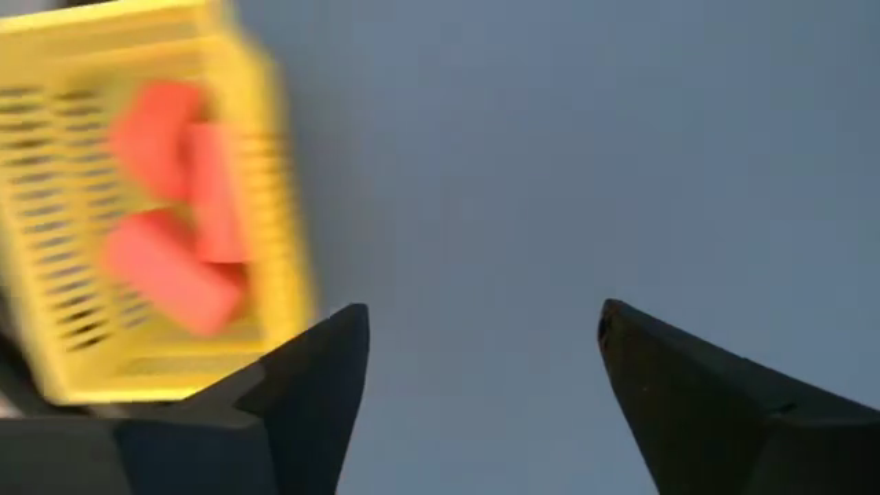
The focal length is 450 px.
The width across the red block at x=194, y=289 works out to 3.3cm.
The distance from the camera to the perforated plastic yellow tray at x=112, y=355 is 21.1cm.
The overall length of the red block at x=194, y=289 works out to 6.8cm.
